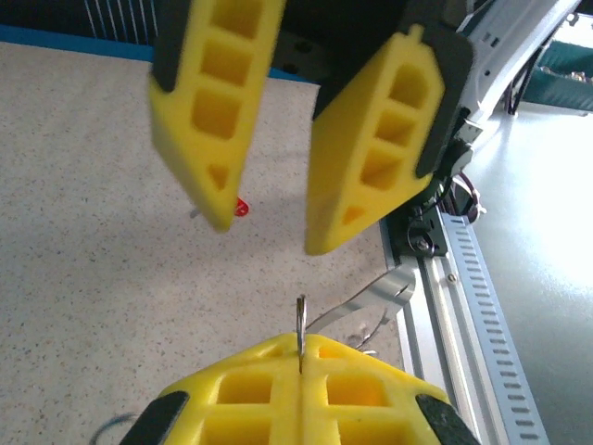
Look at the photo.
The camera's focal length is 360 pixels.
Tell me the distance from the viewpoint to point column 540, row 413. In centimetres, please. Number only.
34.3

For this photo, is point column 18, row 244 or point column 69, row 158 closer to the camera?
point column 18, row 244

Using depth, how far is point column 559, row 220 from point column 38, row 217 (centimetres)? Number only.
67.3

